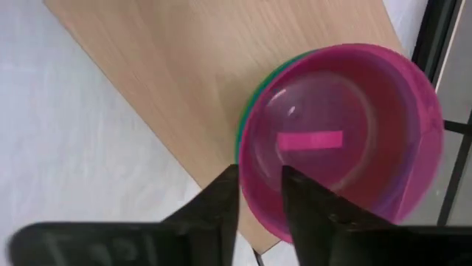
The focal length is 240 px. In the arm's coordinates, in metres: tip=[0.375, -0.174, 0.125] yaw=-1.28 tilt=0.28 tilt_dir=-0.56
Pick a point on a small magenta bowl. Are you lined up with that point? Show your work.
Small magenta bowl: pixel (346, 125)
Spot straight below the gripper: (230, 141)
Gap right in the picture ≈ 0.068 m
Gap up in the picture ≈ 0.016 m
Picture right, in the arm's axes = (cos(yaw), sin(yaw)) = (cos(-1.28), sin(-1.28)) = (0.287, -0.958)
Picture up, in the arm's axes = (-sin(yaw), cos(yaw)) = (0.958, 0.287)
Move = gap right × picture right + gap up × picture up = 0.068 × (0.287, -0.958) + 0.016 × (0.958, 0.287) = (0.035, -0.061) m
New position = tip + move = (0.375, -0.174) + (0.035, -0.061) = (0.410, -0.235) m
Distance to move = √(0.035² + (-0.061)²) = 0.070 m
Lined up (within 0.02 m)? 0.070 ≥ 0.02, so no
